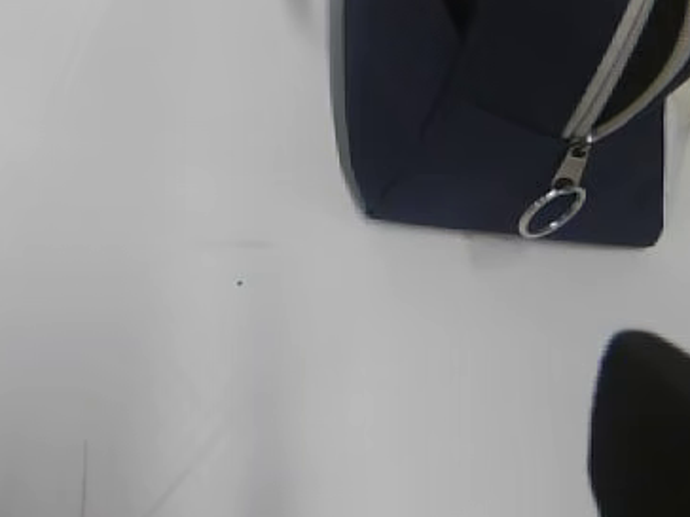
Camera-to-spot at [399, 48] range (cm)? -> 39.8 centimeters
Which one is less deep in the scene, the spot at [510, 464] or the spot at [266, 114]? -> the spot at [510, 464]
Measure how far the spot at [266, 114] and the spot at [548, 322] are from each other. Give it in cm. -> 16.7 centimeters
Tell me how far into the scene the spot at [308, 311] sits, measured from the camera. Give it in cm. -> 40.0 centimeters
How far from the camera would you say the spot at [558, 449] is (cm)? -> 37.7 centimeters
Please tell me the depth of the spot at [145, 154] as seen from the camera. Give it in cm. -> 43.9 centimeters
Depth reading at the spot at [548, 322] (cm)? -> 40.7 centimeters
